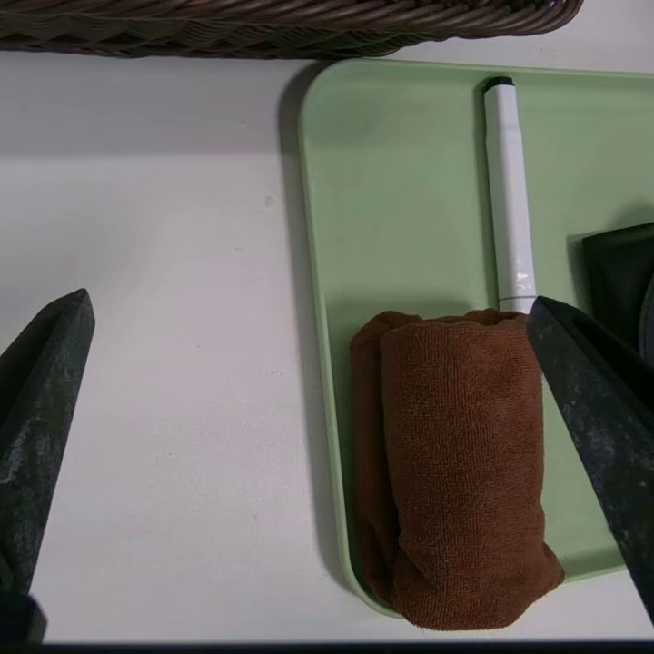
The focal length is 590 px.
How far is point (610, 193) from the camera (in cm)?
33.2
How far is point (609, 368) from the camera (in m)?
0.097
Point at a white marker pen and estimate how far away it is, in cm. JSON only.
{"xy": [504, 133], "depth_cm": 30.0}
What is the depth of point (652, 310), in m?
0.294
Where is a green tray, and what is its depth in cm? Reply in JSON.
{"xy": [653, 146], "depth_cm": 34.3}
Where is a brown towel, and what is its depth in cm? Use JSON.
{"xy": [460, 561], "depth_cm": 22.9}
